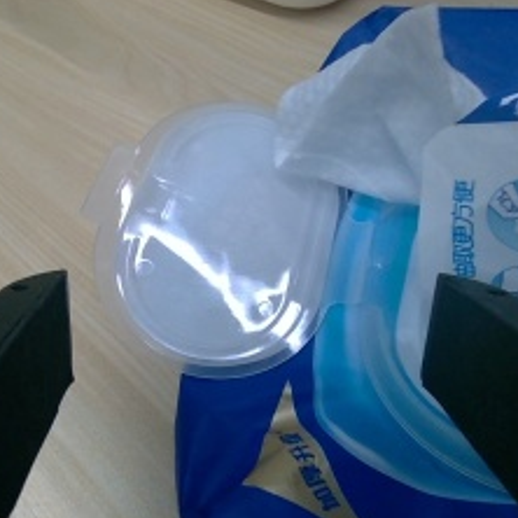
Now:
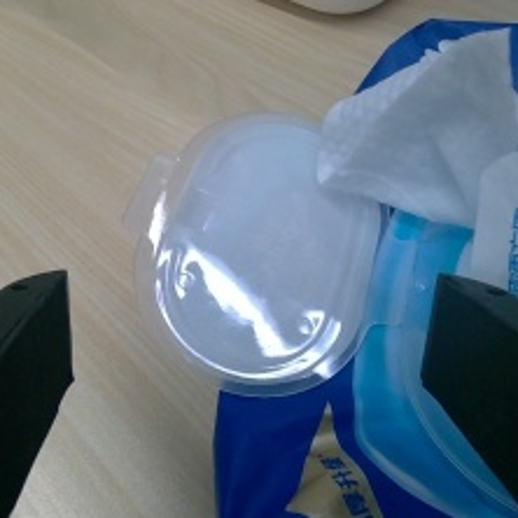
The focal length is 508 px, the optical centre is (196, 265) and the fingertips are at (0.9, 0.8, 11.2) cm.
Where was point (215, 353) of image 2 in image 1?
[176, 337]
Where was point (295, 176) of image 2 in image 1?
[254, 163]
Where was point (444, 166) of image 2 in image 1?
[394, 146]
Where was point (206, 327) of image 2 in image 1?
[166, 312]
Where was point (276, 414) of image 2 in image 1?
[237, 394]
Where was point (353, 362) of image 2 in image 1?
[313, 342]
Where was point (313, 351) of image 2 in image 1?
[274, 331]
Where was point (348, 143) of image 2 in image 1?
[301, 127]
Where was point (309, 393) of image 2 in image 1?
[270, 372]
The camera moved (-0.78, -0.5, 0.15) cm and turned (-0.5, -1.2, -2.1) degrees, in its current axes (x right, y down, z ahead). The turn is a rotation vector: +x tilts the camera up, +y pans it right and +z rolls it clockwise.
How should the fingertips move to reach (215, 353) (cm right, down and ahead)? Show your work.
In image 1: (176, 337)
Lens distortion: small
Without the rotation = (176, 337) rotated by (0.5, 1.2, 2.1) degrees = (184, 332)
Disparity in x = 184 - 215 = -31 px
Pixels from centre = 184 - 196 = -12 px
Depth = (focal length * move right - pixels from centre * move ahead) / disparity = (508 * (-0.78) - (-12) * 0.15) / (-31) = (-396.24 - (-1.8)) / (-31) = -394.44 / (-31) = 12.7 cm
Right of the camera = (x - centre x) * depth / focal length = (215 - 196) * 12.7 / 508 = 0.5 cm
Down from the camera = (y - centre y) * depth / focal length = (353 - 265) * 12.7 / 508 = 2.2 cm
Offset = (right, down, depth) - fingertips = (0.5, 2.2, 12.7) - (0.9, 0.8, 11.2) = (-0.4, 1.4, 1.5) cm
Is that point where the fingertips would close? maybe
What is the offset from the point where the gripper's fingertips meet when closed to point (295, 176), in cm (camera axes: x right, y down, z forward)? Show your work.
In image 1: (254, 163)
Lens distortion: small
Without the rotation = (254, 163) rotated by (0.5, 1.2, 2.1) degrees = (269, 161)
Disparity in x = 269 - 295 = -26 px
Pixels from centre = 269 - 196 = 73 px
Depth = (focal length * move right - pixels from centre * move ahead) / disparity = (508 * (-0.78) - 73 * 0.15) / (-26) = (-396.24 - 10.95) / (-26) = -407.19 / (-26) = 15.7 cm
Right of the camera = (x - centre x) * depth / focal length = (295 - 196) * 15.7 / 508 = 3.1 cm
Down from the camera = (y - centre y) * depth / focal length = (176 - 265) * 15.7 / 508 = -2.8 cm
Offset = (right, down, depth) - fingertips = (3.1, -2.8, 15.7) - (0.9, 0.8, 11.2) = (2.2, -3.6, 4.5) cm
Is that point where the fingertips would close? no
